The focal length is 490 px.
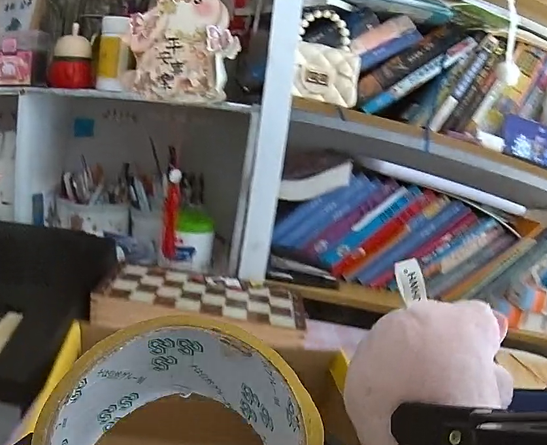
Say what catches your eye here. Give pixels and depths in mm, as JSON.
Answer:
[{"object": "yellow tape roll", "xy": [179, 385], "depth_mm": 149}]

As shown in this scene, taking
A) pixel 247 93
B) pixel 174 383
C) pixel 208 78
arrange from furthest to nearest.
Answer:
pixel 247 93 > pixel 208 78 > pixel 174 383

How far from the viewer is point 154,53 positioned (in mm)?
664

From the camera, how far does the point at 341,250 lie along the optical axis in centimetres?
83.7

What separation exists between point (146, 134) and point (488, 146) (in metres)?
0.656

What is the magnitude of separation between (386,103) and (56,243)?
567mm

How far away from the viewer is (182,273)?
72.2 centimetres

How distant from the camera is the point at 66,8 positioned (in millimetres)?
812

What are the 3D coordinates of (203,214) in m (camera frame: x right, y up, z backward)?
(-0.127, 0.015, -0.892)

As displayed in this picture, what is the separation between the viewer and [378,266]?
846 mm

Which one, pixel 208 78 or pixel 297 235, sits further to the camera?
pixel 297 235

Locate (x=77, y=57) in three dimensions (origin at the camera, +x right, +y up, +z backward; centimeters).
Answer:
(-30.0, 28.1, -71.8)

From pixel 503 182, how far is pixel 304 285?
0.465m

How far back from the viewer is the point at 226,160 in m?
0.981

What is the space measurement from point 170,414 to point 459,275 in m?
0.635

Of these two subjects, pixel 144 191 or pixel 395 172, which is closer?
pixel 395 172

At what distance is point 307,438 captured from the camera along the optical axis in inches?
4.60

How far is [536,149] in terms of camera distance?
752 millimetres
